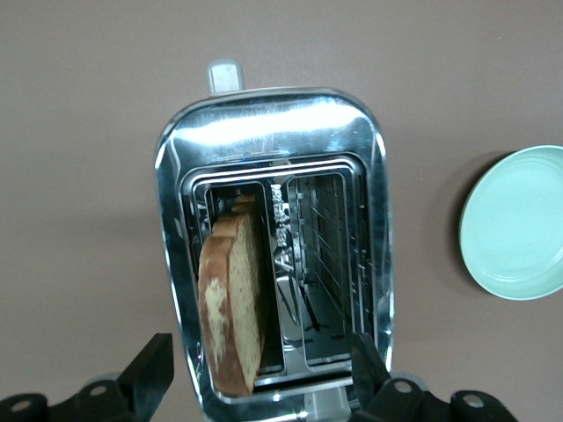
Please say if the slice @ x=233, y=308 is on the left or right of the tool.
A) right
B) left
B)

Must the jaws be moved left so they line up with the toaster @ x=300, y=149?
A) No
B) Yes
A)

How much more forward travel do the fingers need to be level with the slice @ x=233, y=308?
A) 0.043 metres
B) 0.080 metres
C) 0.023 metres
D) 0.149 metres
C)

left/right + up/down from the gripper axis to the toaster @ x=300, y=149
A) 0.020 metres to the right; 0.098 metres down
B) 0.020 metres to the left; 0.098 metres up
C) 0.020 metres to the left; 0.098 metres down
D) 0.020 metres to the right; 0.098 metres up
D)

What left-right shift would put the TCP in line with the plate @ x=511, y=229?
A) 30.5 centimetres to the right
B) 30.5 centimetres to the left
A)

